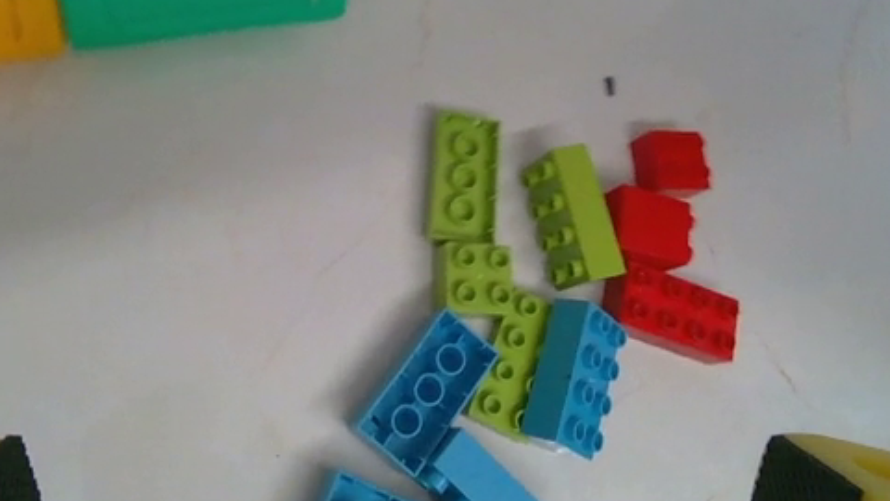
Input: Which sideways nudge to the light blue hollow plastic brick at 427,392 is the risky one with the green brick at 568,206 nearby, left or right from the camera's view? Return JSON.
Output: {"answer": "right"}
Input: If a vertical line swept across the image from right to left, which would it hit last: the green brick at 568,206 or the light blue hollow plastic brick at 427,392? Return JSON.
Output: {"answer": "the light blue hollow plastic brick"}
